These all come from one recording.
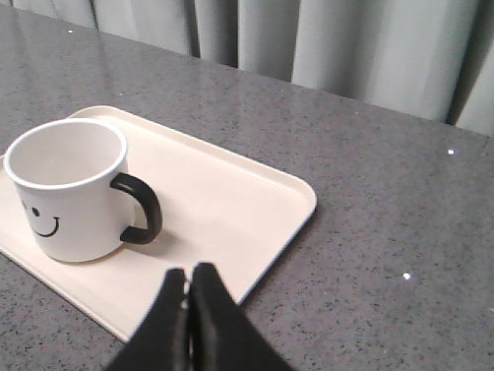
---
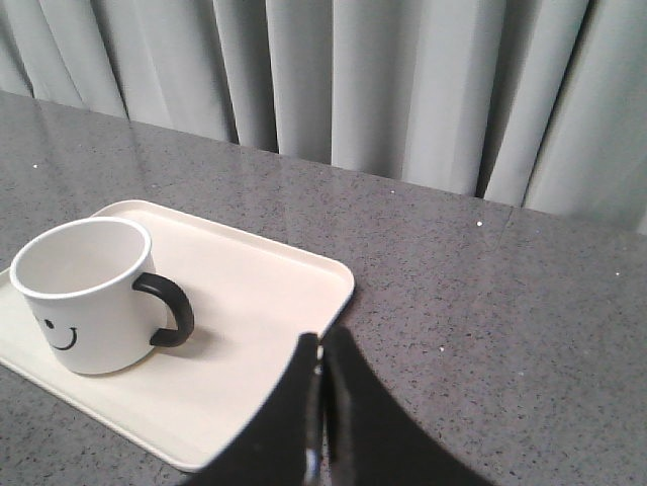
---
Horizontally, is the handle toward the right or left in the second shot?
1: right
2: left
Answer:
2
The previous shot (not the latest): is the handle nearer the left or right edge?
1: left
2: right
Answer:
1
